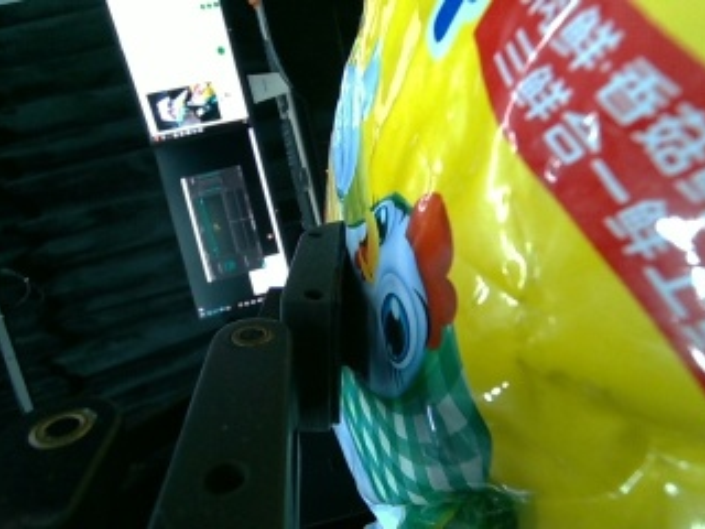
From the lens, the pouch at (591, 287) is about 52 mm away.
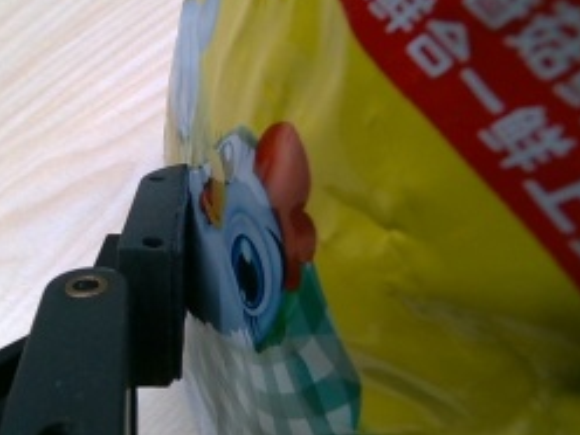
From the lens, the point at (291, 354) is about 70 mm away.
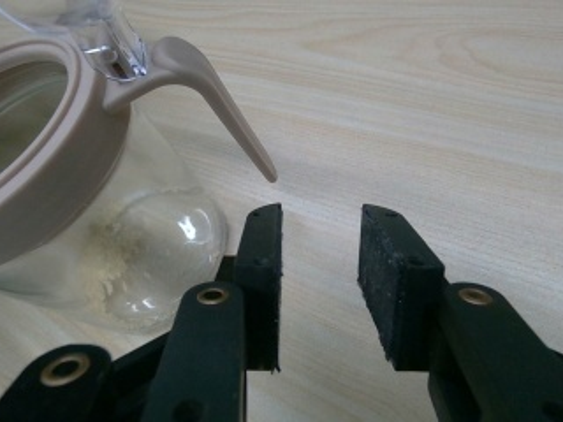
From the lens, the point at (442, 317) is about 70 mm away.
